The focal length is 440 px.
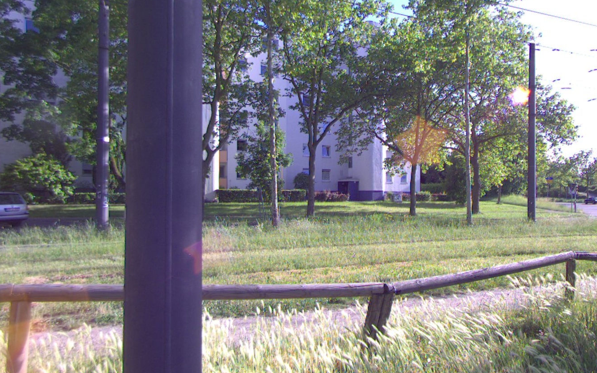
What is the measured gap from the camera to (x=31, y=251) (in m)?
9.73

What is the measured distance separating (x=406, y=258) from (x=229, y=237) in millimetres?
4891

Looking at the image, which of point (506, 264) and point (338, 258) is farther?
point (338, 258)

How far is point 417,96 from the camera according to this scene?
3088 centimetres

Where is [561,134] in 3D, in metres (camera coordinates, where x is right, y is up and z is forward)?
(18.99, 3.62, 30.38)

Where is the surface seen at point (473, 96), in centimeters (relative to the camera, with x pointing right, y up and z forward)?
(1428, 708, 3491)

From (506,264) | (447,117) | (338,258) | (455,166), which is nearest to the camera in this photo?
(506,264)

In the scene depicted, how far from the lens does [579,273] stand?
7.35 m

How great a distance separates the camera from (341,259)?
340 inches

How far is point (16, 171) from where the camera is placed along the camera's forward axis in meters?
33.7

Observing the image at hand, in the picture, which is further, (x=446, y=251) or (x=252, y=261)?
(x=446, y=251)

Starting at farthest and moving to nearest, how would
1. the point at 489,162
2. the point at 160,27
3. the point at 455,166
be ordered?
the point at 455,166
the point at 489,162
the point at 160,27

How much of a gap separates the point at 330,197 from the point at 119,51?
150ft

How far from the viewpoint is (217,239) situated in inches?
451

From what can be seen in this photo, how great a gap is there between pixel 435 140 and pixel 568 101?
9.79m

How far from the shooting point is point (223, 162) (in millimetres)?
47509

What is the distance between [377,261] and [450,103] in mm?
27231

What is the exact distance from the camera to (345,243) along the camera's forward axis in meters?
11.4

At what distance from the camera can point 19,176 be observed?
111 ft

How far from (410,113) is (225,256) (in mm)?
30234

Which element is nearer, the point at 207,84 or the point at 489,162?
the point at 207,84

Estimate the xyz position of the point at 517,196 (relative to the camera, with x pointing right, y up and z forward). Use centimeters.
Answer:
(2911, -132, 5626)

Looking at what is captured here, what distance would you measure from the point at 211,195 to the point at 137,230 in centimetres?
2854
